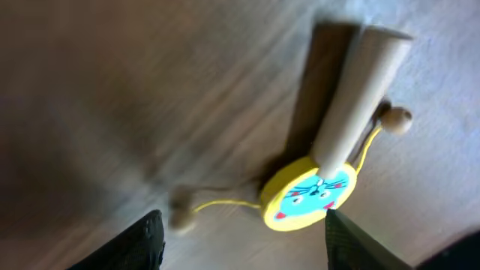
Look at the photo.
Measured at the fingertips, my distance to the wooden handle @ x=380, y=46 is 79 millimeters.
